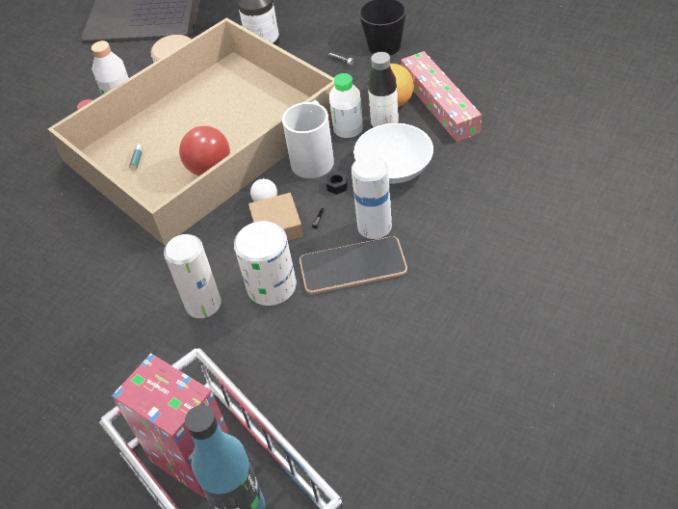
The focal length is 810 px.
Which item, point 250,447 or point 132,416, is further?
point 250,447

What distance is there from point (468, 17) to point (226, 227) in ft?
2.20

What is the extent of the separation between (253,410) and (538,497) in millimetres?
356

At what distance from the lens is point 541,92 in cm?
143.4

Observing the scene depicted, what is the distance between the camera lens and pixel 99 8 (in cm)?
171.2

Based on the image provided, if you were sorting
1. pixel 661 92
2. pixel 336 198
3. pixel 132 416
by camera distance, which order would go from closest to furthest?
pixel 132 416
pixel 336 198
pixel 661 92

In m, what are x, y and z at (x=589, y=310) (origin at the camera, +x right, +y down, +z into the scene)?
(0.350, 0.078, 1.135)

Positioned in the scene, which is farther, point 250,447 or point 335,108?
point 335,108

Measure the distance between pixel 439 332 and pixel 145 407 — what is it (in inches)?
16.81

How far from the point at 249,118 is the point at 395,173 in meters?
0.30

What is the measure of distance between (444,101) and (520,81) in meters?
0.17

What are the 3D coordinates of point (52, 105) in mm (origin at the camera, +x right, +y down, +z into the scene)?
(-542, -281, 1536)

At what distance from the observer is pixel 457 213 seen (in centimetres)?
127.2

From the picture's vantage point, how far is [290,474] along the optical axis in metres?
1.01

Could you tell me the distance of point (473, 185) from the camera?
1.31 metres

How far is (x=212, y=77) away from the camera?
154.1 centimetres

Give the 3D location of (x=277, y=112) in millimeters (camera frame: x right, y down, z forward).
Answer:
(-110, -255, 1460)

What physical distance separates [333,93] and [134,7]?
0.60 m

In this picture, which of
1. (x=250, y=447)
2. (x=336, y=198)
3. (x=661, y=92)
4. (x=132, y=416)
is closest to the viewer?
(x=132, y=416)

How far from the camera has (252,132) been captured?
1.43 meters

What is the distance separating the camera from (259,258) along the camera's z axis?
3.633ft

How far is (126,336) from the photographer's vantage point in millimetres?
1179
